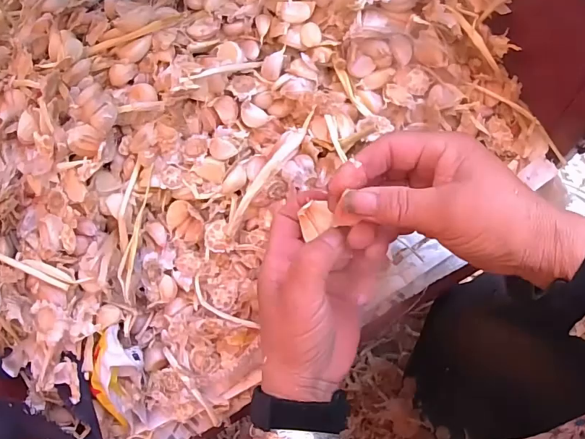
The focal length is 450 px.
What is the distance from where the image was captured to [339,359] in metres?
0.274

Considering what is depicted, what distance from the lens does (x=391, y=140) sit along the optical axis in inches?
9.55

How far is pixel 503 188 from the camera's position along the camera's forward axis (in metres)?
0.211

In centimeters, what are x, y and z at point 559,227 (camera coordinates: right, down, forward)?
(13.8, 0.1, 20.4)

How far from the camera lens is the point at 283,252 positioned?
281mm

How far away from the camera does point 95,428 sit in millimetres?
316

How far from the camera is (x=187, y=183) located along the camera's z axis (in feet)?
1.172

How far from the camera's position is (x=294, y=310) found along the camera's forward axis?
24.6 cm

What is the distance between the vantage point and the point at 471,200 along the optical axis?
212 mm

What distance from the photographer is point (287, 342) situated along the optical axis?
24.9 centimetres
